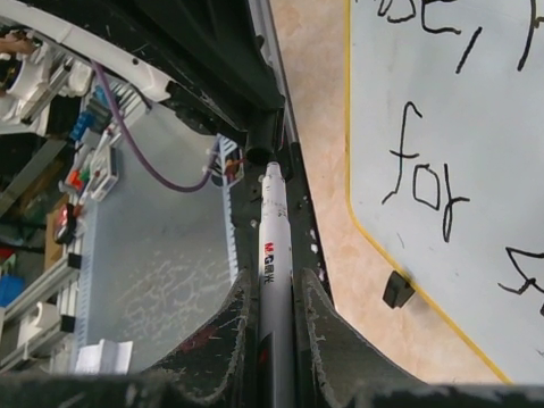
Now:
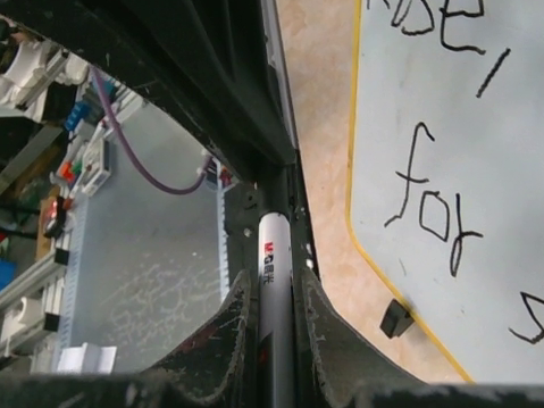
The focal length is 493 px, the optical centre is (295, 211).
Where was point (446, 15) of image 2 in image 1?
[426, 2]
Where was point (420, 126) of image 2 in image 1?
[409, 105]
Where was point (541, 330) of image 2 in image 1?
[525, 280]
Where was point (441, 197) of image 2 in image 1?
[431, 168]
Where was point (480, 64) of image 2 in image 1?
[457, 43]
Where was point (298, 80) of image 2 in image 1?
[295, 77]
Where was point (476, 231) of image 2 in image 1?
[463, 196]
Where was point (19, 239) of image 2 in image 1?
[26, 254]
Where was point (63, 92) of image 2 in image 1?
[66, 105]
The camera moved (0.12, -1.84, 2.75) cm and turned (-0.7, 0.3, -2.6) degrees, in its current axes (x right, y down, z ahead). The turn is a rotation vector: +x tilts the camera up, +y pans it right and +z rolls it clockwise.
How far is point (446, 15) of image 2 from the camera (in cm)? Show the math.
Same point in image 1: (426, 2)
Lens distortion: small
Without the rotation = (426, 2) rotated by (0.7, -0.3, 2.6) degrees = (433, 1)
Parallax in y = 1 − 15 = -14 px
Pixels from centre = 1 − 211 = -210 px
Depth = (focal length × move down − pixels from centre × move ahead) ÷ parallax = (493 × (-1.84) − (-210) × 2.75) ÷ (-14) = (-907.12 − (-577.5)) ÷ (-14) = -329.62 ÷ (-14) = 23.5 cm
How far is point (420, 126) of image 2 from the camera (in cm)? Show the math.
Same point in image 1: (409, 105)
Lens distortion: small
Without the rotation = (409, 105) rotated by (0.7, -0.3, 2.6) degrees = (411, 104)
Parallax in y = 104 − 126 = -22 px
Pixels from centre = 104 − 211 = -107 px
Depth = (focal length × move down − pixels from centre × move ahead) ÷ parallax = (493 × (-1.84) − (-107) × 2.75) ÷ (-22) = (-907.12 − (-294.25)) ÷ (-22) = -612.87 ÷ (-22) = 27.9 cm
